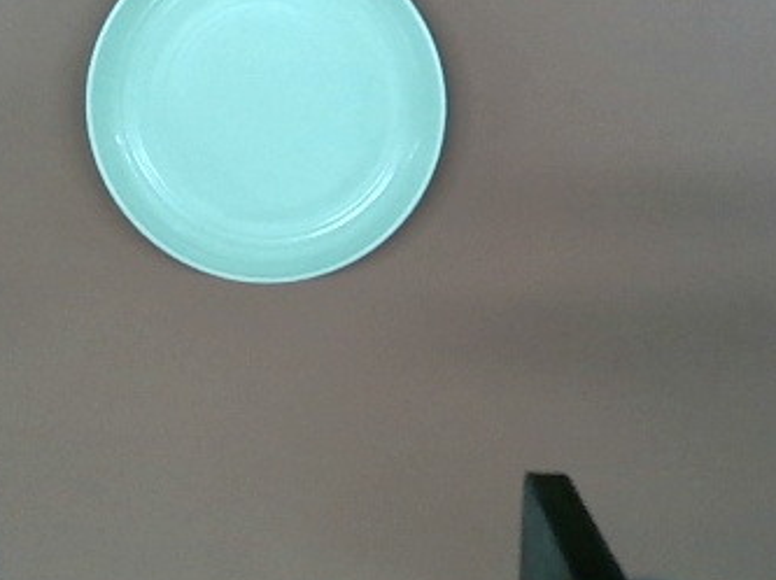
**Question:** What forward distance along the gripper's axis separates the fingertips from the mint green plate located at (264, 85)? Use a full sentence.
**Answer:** Looking down the gripper's axis, the fingertips are behind the mint green plate located at (264, 85) by 36.4 centimeters.

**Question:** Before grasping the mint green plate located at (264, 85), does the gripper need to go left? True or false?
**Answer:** true

